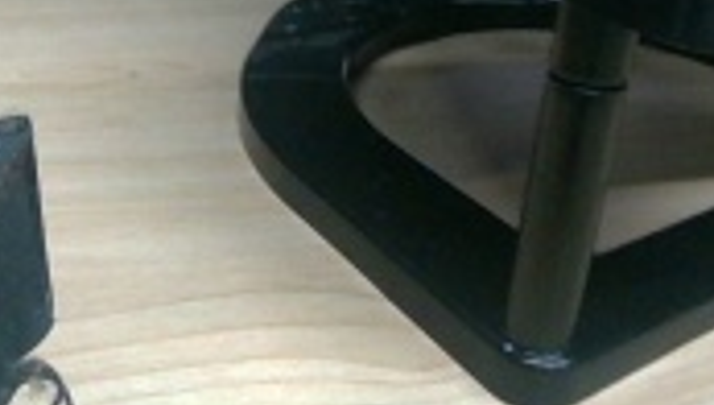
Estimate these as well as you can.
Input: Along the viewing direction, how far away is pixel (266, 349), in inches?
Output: About 8.6 in
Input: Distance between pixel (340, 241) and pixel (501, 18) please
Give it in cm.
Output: About 20.5 cm
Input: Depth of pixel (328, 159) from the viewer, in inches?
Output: About 11.0 in
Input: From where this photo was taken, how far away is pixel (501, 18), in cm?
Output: About 41.9 cm
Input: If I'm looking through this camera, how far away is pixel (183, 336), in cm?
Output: About 22.1 cm
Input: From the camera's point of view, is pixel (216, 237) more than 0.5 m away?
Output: No
